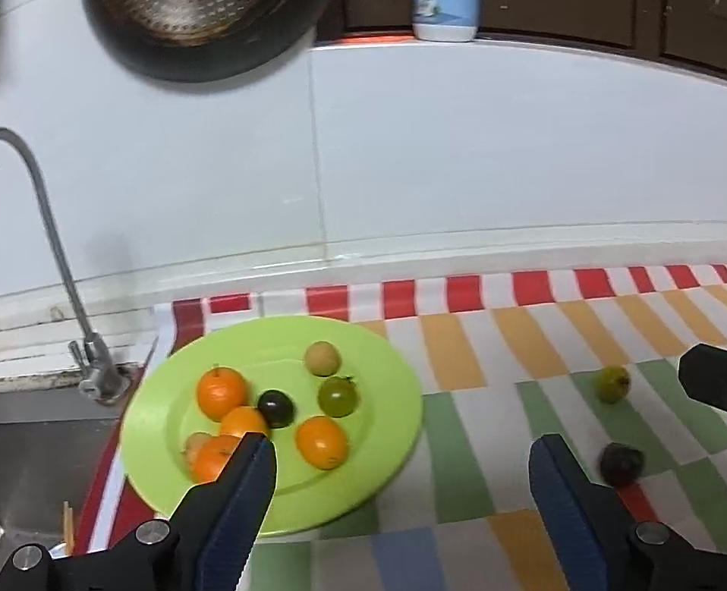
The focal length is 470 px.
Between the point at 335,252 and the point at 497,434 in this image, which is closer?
the point at 497,434

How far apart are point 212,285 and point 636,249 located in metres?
0.460

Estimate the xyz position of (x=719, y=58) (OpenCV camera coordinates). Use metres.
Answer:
(0.463, -0.330, 0.426)

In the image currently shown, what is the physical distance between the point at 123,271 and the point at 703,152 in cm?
66.6

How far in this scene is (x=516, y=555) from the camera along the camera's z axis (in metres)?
0.219

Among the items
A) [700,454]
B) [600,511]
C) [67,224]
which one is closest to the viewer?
[600,511]

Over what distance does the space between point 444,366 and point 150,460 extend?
0.237m

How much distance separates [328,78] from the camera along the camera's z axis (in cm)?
37.0

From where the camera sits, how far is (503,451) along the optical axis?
0.946 feet

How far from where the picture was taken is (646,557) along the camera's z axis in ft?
0.197

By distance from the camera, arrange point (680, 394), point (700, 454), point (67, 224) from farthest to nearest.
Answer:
point (67, 224) → point (680, 394) → point (700, 454)

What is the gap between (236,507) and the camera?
86 millimetres

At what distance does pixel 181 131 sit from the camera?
1.238 feet

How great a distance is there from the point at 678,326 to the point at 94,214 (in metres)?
0.592

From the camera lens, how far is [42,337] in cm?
43.5

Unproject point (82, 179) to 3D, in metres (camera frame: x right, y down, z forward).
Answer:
(-0.273, -0.114, 0.383)

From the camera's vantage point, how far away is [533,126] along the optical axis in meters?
0.408

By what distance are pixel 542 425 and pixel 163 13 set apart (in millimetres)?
421

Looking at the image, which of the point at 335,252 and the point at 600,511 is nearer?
the point at 600,511

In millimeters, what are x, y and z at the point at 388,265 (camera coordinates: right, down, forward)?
(24, -29, 451)

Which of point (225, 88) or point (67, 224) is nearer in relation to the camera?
point (225, 88)

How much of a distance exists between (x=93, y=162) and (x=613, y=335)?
1.692 ft

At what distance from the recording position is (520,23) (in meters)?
0.415
